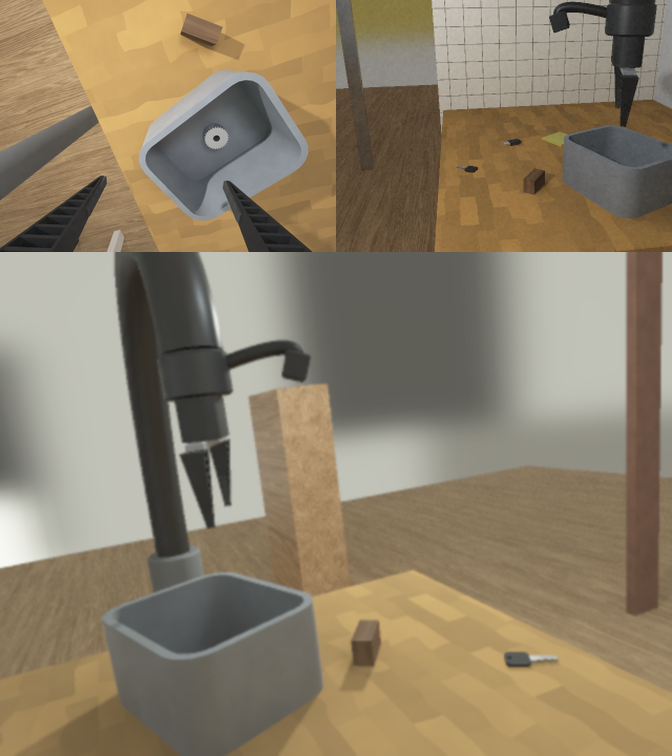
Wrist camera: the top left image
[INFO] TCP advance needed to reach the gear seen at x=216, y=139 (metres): 0.130
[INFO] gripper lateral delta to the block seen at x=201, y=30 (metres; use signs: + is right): 0.041
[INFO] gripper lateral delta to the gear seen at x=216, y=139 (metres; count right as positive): 0.074
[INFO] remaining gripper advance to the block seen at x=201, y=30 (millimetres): 123
